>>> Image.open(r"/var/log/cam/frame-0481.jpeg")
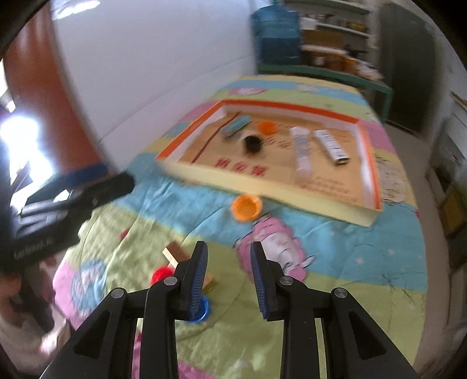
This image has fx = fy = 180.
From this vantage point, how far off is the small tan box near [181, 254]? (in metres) 0.165 m.
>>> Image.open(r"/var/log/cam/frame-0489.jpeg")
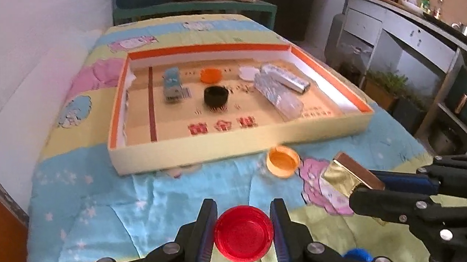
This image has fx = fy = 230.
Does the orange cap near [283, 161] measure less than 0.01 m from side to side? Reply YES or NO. NO.
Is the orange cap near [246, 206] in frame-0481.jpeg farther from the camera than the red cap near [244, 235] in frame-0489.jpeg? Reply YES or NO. YES.
